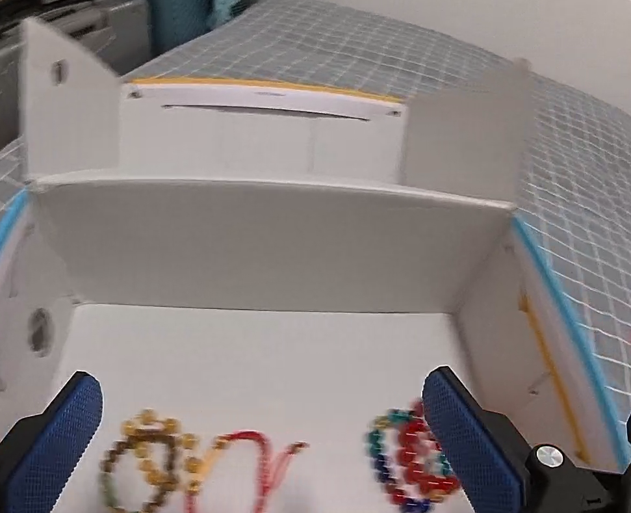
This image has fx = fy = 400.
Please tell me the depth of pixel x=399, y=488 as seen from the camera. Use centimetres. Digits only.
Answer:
22.6
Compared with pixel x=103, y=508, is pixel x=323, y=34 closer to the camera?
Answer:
No
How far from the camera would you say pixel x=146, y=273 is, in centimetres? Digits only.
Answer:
26.6
